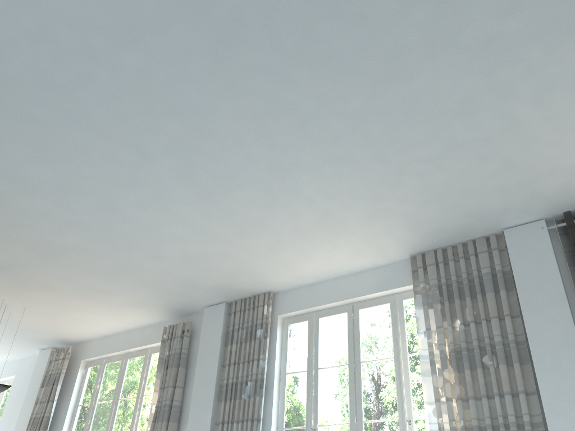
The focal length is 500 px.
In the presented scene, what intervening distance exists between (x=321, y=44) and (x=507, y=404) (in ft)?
10.6

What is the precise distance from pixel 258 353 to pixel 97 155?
3.04m

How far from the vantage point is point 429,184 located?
171 inches

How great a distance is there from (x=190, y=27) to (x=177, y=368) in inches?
186

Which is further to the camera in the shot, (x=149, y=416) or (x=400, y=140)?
(x=149, y=416)

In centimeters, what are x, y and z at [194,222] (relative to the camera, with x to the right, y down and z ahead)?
(-94, 1, 505)

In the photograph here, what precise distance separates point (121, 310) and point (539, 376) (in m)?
5.37

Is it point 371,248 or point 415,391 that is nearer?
point 415,391

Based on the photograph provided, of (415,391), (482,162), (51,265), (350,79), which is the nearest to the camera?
(350,79)

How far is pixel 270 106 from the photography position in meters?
3.66

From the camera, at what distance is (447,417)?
4423mm

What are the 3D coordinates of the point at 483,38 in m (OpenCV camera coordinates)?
(1.22, -1.14, 3.10)

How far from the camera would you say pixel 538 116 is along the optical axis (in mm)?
3624

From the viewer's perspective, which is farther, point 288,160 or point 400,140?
point 288,160

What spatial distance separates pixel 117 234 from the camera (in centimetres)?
532

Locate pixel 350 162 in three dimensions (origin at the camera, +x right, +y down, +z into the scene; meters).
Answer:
(0.53, -0.49, 4.15)

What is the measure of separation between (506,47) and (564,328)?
2413 mm

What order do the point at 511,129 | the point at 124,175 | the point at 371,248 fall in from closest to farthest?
the point at 511,129
the point at 124,175
the point at 371,248

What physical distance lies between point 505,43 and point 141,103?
253cm

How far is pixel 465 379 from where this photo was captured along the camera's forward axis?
4.49 meters

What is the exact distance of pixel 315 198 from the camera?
4601 mm

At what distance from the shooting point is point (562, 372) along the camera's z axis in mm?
4003

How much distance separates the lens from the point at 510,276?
4.72 m
